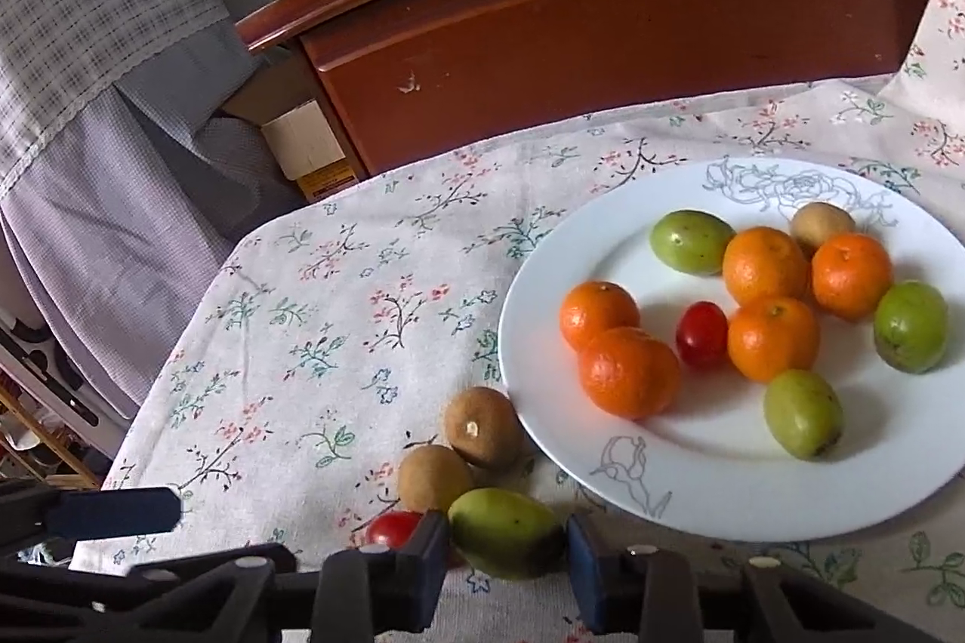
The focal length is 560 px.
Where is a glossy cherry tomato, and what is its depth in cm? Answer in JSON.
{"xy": [702, 326], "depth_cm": 18.6}
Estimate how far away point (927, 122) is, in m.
0.238
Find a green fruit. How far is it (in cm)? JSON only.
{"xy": [803, 411], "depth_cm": 14.5}
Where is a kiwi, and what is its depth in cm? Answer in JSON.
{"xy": [484, 432], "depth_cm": 18.7}
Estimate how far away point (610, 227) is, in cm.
25.3
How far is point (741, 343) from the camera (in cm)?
17.1
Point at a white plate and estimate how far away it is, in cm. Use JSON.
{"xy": [702, 469], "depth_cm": 16.2}
